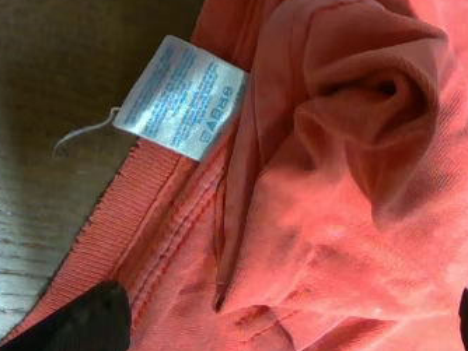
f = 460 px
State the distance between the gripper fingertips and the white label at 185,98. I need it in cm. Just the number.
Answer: 7.2
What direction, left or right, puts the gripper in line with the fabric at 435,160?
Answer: right
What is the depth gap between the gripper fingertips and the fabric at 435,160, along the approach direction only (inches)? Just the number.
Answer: 1.8
